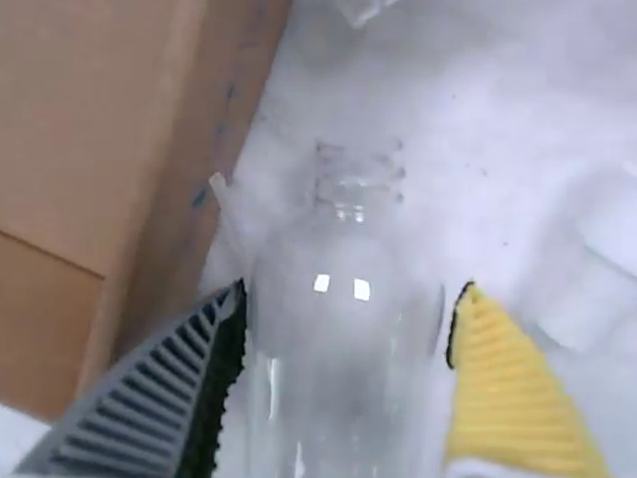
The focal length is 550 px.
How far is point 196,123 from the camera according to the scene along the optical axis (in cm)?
10.1

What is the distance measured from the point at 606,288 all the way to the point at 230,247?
92mm

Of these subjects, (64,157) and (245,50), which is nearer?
(245,50)

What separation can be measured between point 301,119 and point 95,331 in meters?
0.072

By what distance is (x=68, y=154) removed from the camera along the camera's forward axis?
5.93 inches

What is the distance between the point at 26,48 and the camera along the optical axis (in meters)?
0.144

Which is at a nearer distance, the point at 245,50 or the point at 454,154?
the point at 245,50

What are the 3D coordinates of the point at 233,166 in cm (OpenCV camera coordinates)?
(-2.2, -1.9, 14.2)

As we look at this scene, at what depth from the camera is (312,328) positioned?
0.477ft

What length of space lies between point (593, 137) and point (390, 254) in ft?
0.177

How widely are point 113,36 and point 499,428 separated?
12.5 centimetres

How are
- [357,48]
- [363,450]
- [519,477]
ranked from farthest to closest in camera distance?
[363,450], [357,48], [519,477]

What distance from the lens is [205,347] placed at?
0.353 ft

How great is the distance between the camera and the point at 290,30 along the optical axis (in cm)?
13.5

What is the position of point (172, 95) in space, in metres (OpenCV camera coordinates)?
(-0.024, -0.024, 0.089)

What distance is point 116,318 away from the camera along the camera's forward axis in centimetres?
10.2

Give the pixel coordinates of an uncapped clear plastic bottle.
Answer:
(342, 379)

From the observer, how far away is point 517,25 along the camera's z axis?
0.127 m
